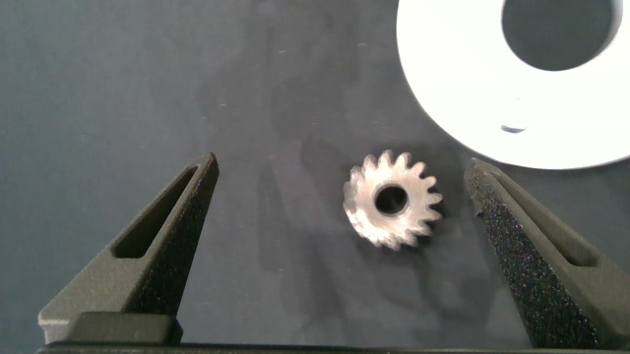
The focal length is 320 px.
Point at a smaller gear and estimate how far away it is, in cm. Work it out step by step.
Location: (392, 200)
Opposite edges: (363, 164), (420, 234)
Apparent size = sqrt((420 - 363)^2 + (234 - 164)^2) = 90 px
True size: about 4.5 cm
Distance = focal length * true size / apparent size = 320 * 4.5 / 90 = 16.0 cm
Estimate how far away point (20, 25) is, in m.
0.211
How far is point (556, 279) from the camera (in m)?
0.074
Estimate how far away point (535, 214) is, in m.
0.093
